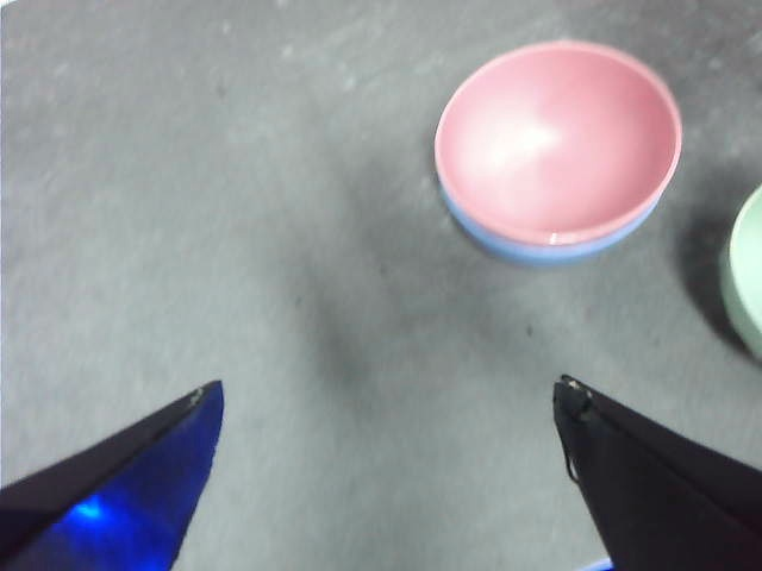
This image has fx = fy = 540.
### On which side, left or right, of the fingers is the red bowl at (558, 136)?
right

### Question for the scene: gripper goes 0.16 m ahead in its facing direction — is the red bowl still beyond it? (Y/N)
Y

